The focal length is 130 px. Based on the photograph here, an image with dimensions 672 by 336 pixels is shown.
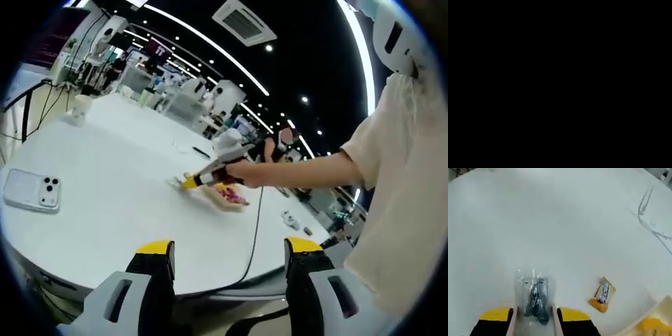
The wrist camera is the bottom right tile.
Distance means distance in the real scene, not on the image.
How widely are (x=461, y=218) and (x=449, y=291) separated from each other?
0.148 meters

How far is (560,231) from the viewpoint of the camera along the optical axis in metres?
0.198

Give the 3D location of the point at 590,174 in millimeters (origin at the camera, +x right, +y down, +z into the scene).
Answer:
(100, -226, 328)

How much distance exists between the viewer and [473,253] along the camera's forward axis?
160 mm

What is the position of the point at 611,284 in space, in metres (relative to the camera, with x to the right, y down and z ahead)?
(0.070, 0.043, 0.162)

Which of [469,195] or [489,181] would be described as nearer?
[469,195]

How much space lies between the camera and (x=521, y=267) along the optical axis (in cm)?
16.1

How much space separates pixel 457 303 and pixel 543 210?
20.3cm

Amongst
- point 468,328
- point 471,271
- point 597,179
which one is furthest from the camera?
point 597,179

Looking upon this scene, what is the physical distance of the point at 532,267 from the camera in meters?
0.163

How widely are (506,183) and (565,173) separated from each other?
0.160 metres

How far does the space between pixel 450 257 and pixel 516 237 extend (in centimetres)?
11.4

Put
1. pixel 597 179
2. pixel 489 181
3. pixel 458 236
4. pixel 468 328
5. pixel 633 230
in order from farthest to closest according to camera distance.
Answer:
pixel 597 179
pixel 489 181
pixel 633 230
pixel 458 236
pixel 468 328

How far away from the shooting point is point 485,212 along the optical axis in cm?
20.5

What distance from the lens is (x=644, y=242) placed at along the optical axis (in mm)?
214

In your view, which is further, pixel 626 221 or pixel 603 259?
pixel 626 221

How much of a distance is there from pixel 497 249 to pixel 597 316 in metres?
0.162

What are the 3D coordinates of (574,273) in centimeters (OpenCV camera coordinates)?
(1.9, 2.8, 16.6)

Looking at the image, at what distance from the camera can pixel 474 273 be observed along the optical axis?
14.6cm

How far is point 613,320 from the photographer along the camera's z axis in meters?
0.139

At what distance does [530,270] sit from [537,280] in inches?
0.74

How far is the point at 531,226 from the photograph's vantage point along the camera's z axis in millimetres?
198

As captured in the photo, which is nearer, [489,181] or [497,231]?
[497,231]
